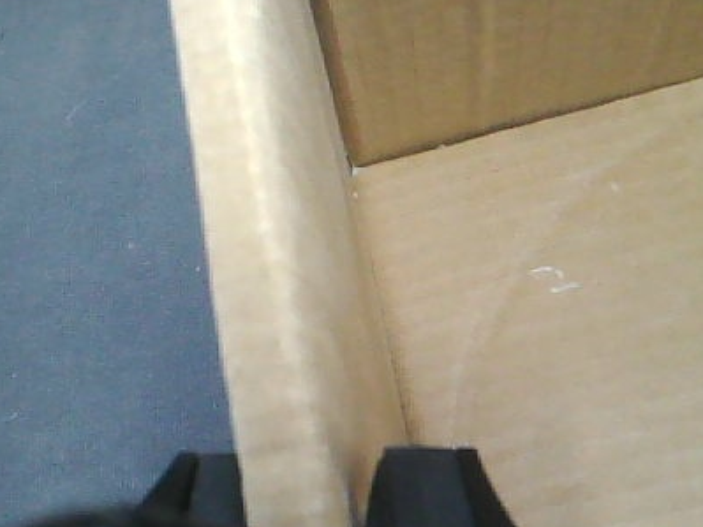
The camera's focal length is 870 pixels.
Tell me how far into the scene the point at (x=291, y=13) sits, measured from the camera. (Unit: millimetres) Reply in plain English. The range from the camera to the point at (x=291, y=13) is 161 millimetres.
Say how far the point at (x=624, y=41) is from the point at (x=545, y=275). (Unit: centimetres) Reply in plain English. The vector from the point at (x=624, y=41) to the point at (x=545, y=275) has a length of 8.4 centimetres.
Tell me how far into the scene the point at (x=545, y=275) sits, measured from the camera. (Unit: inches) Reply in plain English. The point at (x=545, y=275) sits 11.9 inches from the camera.
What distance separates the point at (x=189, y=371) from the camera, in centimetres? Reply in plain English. Looking through the camera, the point at (x=189, y=371) is about 44.6 centimetres away.
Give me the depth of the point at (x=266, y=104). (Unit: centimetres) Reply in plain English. In camera coordinates, the point at (x=266, y=104) has a depth of 11.7 centimetres.
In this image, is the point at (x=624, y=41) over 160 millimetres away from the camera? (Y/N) Y
